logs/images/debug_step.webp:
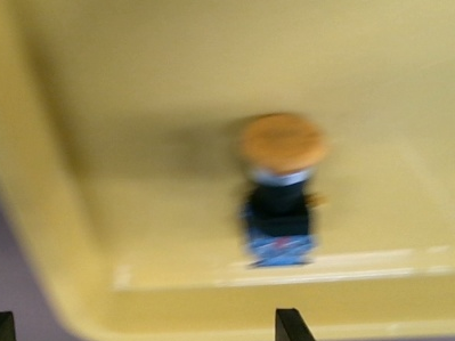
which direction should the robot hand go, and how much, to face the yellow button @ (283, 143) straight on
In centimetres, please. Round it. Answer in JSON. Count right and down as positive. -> {"right_cm": 6, "down_cm": -6}
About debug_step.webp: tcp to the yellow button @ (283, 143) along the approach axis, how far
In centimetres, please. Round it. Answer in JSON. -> {"estimate_cm": 5}
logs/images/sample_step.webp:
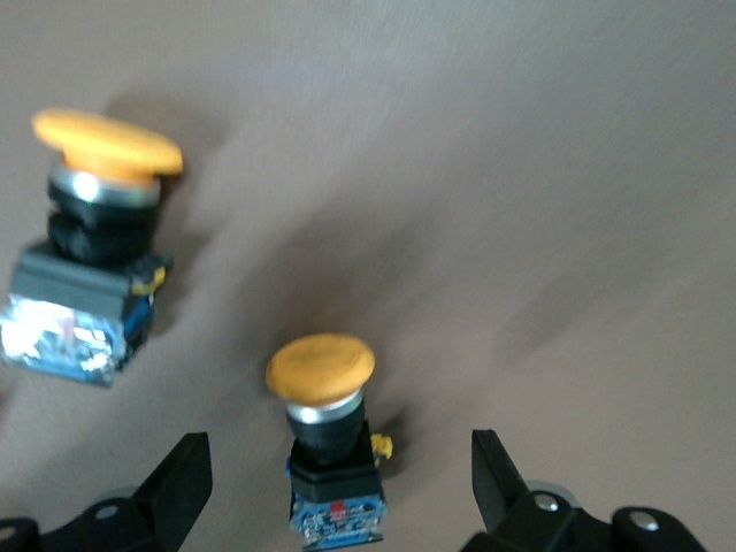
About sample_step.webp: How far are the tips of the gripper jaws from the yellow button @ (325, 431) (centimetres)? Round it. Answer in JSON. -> {"estimate_cm": 1}
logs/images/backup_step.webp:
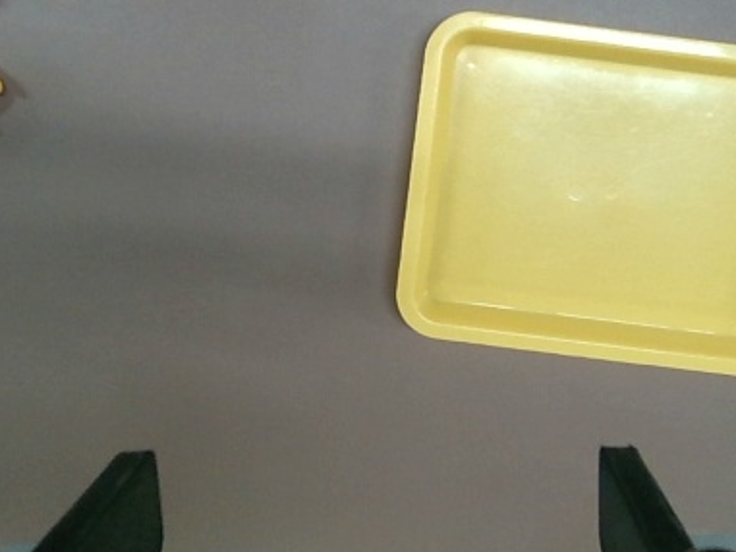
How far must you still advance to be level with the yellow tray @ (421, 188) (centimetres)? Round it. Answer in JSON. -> {"estimate_cm": 44}
